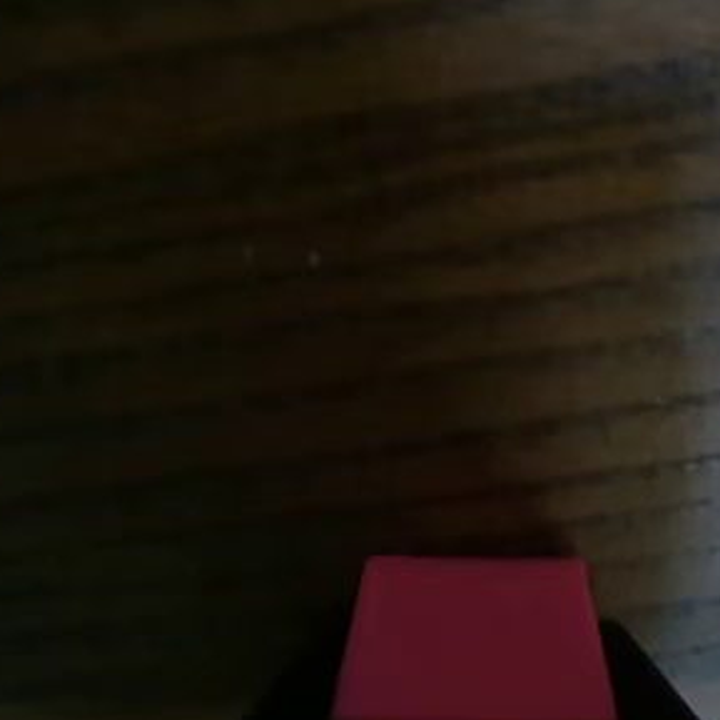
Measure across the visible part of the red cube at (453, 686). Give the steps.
Actual span ≈ 2.5 cm
Opposite edges: (340, 686), (609, 686)
Apparent span = 609 - 340 = 269 px
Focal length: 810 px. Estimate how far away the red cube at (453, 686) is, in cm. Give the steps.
Depth = focal length × actual span / apparent span = 810 × 2.5 / 269 = 7.5 cm
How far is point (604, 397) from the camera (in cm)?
9.2
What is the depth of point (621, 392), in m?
0.092
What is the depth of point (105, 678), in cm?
9.8
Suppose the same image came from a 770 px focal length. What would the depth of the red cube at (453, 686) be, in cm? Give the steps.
Depth = focal length × actual span / apparent span = 770 × 2.5 / 269 = 7.2 cm
